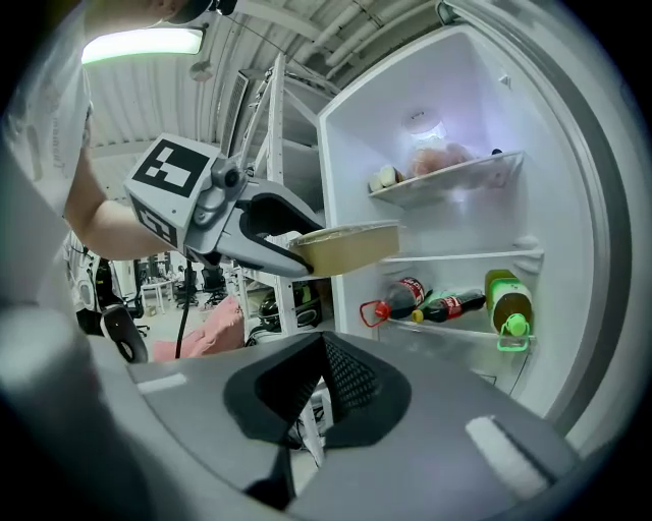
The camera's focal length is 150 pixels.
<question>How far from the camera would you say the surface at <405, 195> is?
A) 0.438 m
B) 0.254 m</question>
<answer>A</answer>
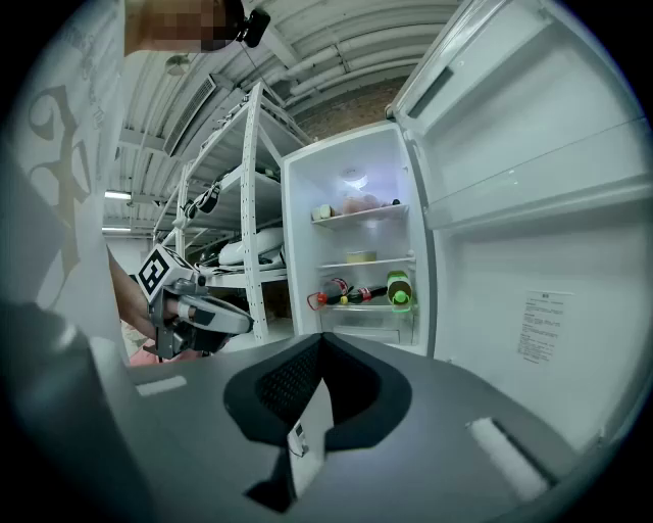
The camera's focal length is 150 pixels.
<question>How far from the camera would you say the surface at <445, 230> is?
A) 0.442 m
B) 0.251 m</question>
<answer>B</answer>
